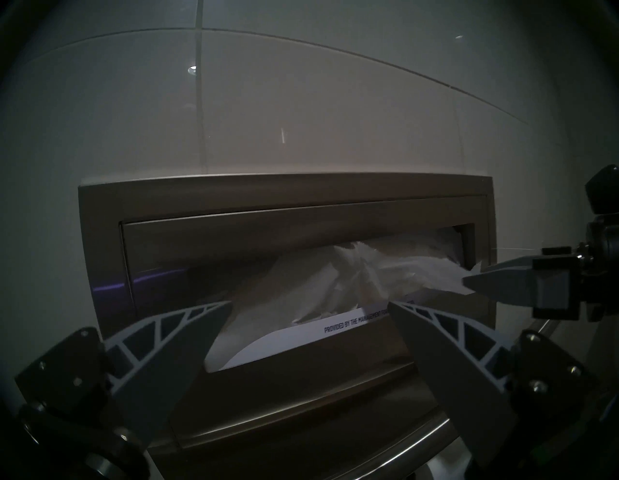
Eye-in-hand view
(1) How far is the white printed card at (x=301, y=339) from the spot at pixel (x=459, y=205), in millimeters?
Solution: About 230 millimeters.
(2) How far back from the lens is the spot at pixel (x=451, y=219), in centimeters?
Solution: About 25.5 centimeters.
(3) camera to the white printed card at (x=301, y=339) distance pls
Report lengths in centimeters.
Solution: About 20.0 centimeters.
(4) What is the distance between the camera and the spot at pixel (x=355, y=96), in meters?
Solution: About 0.207 meters.
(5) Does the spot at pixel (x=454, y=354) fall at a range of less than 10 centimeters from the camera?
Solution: Yes.
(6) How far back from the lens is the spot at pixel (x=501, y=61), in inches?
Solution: About 13.8 inches.
